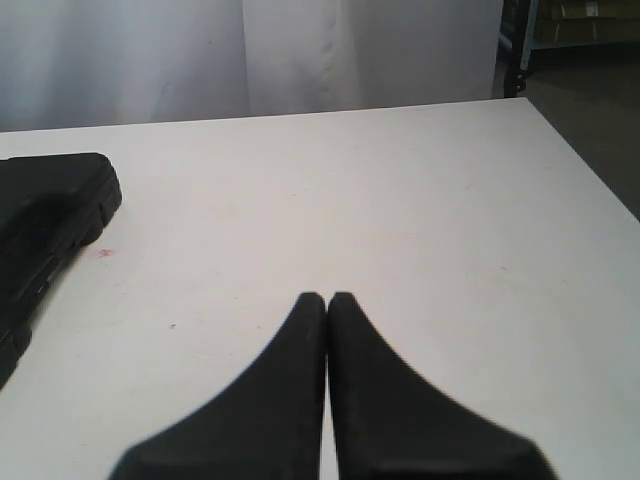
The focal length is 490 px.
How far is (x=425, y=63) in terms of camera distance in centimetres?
79.0

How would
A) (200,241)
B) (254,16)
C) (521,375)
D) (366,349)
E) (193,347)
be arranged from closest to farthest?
1. (366,349)
2. (521,375)
3. (193,347)
4. (200,241)
5. (254,16)

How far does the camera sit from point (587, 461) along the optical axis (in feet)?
0.87

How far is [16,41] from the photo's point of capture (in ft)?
2.45

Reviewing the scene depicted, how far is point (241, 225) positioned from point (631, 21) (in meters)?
2.88

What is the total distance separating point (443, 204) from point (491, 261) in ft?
0.29

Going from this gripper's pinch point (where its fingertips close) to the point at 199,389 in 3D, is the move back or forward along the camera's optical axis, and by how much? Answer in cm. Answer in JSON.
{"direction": "forward", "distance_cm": 20.0}

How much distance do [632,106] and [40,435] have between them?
261.4cm

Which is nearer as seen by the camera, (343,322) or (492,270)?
(343,322)

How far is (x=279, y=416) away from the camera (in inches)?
2.56

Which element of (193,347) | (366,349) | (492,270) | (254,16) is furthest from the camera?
(254,16)

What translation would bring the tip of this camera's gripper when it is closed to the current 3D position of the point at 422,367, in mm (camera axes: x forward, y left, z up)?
(202, -66, -63)

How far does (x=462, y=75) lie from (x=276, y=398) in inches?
32.32

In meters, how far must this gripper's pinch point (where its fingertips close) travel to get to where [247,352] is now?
0.23

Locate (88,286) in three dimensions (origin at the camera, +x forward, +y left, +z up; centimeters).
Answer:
(41.2, 19.1, -5.6)

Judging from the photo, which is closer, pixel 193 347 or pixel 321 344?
pixel 321 344

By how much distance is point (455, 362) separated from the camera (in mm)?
323

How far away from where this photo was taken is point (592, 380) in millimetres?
306

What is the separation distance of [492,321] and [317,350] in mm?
292

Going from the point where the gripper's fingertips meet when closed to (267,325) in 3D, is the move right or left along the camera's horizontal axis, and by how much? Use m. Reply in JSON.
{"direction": "left", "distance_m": 0.039}

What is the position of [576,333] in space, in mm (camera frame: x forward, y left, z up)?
(337, -174, -77)

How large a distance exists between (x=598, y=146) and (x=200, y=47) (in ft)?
5.89

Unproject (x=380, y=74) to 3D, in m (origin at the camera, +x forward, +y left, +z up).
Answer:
(0.783, -0.097, 0.230)

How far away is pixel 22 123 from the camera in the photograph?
2.672ft

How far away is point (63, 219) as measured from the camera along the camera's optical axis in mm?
426

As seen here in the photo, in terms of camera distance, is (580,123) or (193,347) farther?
(580,123)

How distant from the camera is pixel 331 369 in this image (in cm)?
10.0
